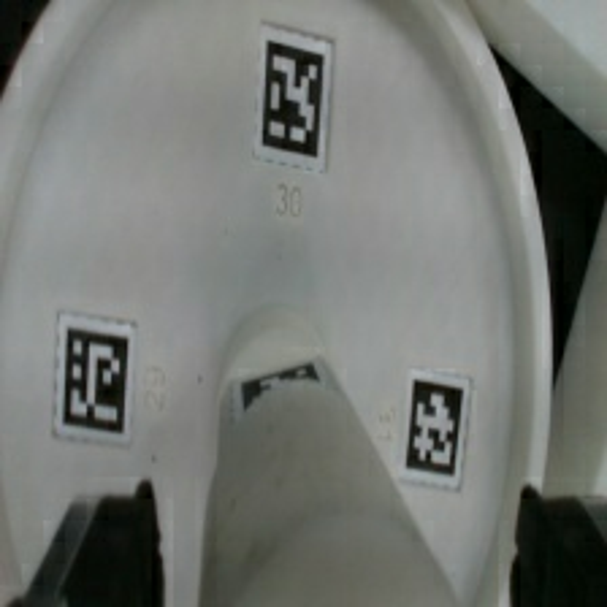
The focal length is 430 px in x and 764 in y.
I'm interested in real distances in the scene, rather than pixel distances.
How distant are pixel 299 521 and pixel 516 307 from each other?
0.421ft

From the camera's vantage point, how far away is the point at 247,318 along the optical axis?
15.2 cm

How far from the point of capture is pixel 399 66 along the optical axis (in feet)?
0.49

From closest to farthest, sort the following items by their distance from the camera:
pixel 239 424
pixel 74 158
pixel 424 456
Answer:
pixel 239 424 → pixel 74 158 → pixel 424 456

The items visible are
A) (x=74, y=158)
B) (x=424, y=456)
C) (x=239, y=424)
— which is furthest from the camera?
(x=424, y=456)

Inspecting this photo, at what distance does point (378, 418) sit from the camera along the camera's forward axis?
16.3 centimetres

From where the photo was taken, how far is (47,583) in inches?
2.50

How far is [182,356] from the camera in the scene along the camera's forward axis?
150mm

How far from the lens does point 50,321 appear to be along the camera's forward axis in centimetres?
14.4

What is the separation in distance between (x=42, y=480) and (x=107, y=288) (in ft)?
0.14

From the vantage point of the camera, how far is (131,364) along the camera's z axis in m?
0.15

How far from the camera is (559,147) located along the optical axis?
0.17m

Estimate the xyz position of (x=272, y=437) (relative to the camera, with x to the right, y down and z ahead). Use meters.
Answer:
(-0.007, 0.015, 0.082)

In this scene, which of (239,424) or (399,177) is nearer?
(239,424)

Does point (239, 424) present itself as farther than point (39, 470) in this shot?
No

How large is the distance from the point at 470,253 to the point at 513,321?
0.02 m

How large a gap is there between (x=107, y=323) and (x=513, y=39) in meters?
0.15

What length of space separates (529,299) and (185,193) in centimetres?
12.4

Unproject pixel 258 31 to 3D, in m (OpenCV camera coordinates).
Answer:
(-0.016, -0.050, 0.143)

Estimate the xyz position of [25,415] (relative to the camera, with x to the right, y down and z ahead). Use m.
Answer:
(-0.096, 0.022, 0.145)

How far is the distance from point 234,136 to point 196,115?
1.3 cm

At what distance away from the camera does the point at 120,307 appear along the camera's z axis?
0.15m

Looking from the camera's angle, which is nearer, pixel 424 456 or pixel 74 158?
pixel 74 158
